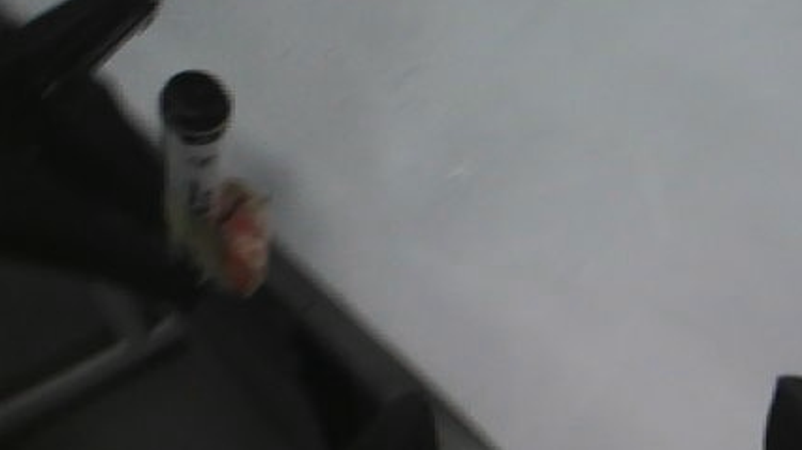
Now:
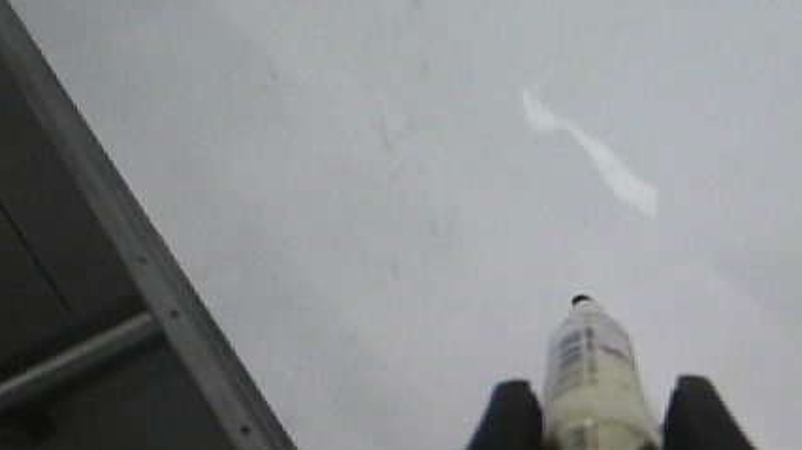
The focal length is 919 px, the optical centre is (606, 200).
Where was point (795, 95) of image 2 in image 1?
[684, 15]
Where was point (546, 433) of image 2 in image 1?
on the gripper
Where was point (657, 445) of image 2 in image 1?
on the gripper
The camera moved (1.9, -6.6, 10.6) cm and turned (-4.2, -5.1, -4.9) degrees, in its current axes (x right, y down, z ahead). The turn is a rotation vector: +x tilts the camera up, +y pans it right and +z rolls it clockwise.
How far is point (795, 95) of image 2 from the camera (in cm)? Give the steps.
Same point in image 1: (684, 15)
Lens distortion: small
Corrected for the turn = (684, 15) rotated by (4.2, 5.1, 4.9) degrees = (788, -48)
Shift in y = -48 - 95 = -143 px
Pixels from centre = -48 - 200 = -248 px
Depth = (focal length · move down - pixels from centre · move ahead) / shift = (919 · (-6.6) - (-248) · 10.6) / (-143) = (-6065.4 - (-2628.8)) / (-143) = -3436.6 / (-143) = 24.0 cm
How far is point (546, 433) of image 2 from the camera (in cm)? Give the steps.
Same point in image 1: it moves with the camera, so can't triangulate
Depth ≈ 9.9 cm
